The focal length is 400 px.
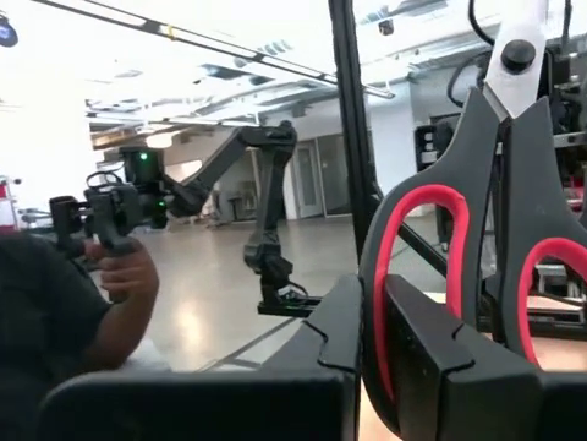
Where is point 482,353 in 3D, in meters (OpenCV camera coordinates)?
(0.030, 0.021, 0.060)

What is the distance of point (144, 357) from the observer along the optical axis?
0.785m

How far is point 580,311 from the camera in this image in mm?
574

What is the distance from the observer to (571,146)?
0.920ft

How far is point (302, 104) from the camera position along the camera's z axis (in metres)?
5.485

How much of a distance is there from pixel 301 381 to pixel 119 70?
17.141 ft

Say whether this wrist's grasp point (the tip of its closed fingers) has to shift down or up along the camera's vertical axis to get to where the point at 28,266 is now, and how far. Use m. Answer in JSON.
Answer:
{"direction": "down", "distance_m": 0.050}

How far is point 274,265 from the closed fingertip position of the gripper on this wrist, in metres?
0.750

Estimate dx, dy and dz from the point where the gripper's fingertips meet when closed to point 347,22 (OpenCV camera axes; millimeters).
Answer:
(71, -349, 541)

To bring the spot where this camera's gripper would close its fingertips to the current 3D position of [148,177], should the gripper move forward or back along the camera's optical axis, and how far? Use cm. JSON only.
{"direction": "forward", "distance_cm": 58.8}

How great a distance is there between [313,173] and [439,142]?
5351 mm

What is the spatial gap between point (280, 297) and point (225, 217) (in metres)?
4.657

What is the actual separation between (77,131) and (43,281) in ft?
14.861

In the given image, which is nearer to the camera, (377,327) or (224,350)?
(377,327)

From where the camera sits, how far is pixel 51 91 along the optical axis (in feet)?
14.334

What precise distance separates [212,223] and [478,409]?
560.4cm

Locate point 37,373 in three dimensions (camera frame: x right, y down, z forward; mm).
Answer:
(-365, 219, 595)

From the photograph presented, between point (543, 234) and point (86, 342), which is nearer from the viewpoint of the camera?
point (543, 234)

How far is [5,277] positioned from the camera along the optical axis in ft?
1.956

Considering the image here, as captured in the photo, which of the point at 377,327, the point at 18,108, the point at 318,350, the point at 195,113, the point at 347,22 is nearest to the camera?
the point at 318,350

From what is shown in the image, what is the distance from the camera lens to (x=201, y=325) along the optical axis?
344.0cm

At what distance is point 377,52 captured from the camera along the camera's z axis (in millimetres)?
4521

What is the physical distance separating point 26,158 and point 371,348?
16.507ft

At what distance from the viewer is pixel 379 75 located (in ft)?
16.170

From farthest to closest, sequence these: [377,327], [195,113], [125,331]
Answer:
[195,113] > [125,331] > [377,327]

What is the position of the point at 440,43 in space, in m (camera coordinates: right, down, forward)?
(1.727, -2.069, 4.436)

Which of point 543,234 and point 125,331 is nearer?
point 543,234
